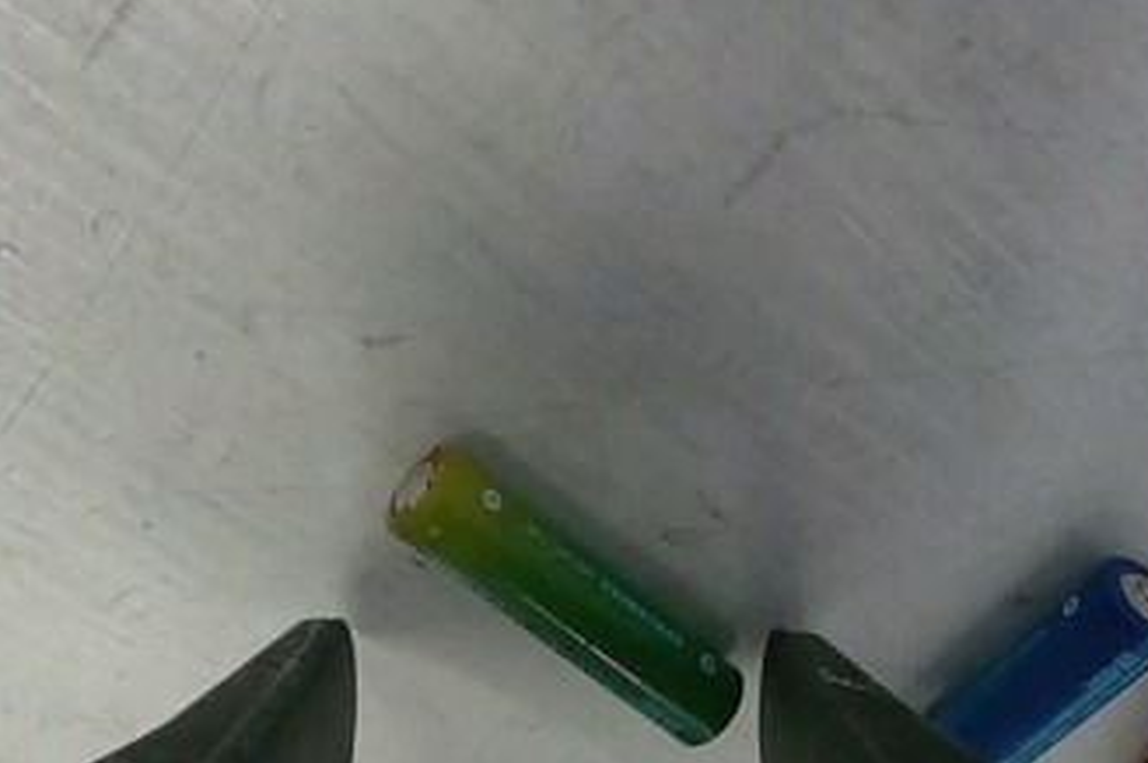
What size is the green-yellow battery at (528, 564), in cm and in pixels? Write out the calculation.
True size ≈ 4.4 cm
Edge pixels: (406, 475), (734, 715)
Size in the image = √((734 − 406)² + (715 − 475)²) = 406 px
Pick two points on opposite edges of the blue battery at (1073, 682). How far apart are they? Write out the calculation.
True size ≈ 1.0 cm
Edge pixels: (1031, 631), (1098, 712)
Size in the image = √((1098 − 1031)² + (712 − 631)²) = 105 px
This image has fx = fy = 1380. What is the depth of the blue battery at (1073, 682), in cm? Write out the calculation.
Depth = focal length × true size ÷ size in the image = 1380 × 1.0 ÷ 105 = 13.1 cm
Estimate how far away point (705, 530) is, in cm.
14.0
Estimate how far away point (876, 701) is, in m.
0.118
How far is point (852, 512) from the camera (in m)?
0.136
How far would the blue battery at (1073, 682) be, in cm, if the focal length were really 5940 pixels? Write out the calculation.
Depth = focal length × true size ÷ size in the image = 5940 × 1.0 ÷ 105 = 56.6 cm
